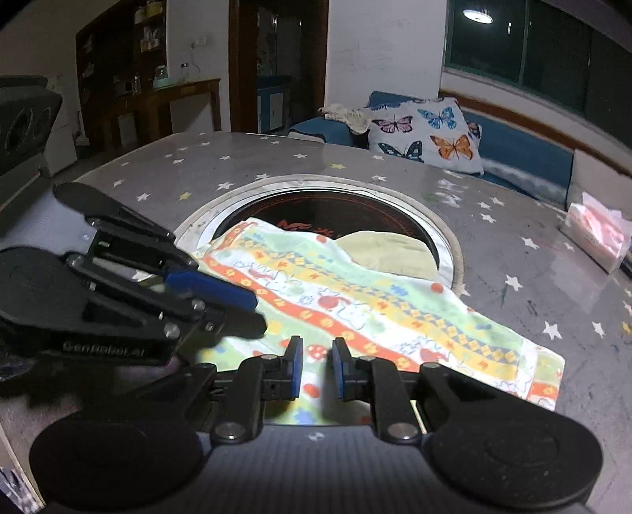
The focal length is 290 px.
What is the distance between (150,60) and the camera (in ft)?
7.31

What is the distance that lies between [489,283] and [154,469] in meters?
0.30

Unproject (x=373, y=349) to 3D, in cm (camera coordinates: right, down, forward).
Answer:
(3.5, 4.7, 17.6)

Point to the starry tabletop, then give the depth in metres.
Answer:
(514,245), 0.321 metres

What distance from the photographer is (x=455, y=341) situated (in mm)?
186

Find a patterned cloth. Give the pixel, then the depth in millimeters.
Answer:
(356, 301), 206 millimeters

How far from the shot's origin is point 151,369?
6.89 inches

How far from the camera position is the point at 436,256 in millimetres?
300

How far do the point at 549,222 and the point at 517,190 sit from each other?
1359 mm

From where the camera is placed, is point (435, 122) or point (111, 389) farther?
point (435, 122)

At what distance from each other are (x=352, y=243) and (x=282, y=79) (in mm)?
3627

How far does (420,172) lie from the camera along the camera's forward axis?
0.49 metres

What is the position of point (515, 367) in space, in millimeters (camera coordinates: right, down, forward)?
(141, 66, 165)

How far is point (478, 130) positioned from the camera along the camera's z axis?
4.648 ft

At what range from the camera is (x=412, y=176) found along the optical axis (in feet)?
1.56

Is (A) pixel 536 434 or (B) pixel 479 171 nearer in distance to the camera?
(A) pixel 536 434

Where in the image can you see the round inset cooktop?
[324,210]

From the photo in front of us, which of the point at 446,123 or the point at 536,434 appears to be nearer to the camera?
the point at 536,434

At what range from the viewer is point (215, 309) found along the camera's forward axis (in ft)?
0.50

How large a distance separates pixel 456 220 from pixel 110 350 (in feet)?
1.30
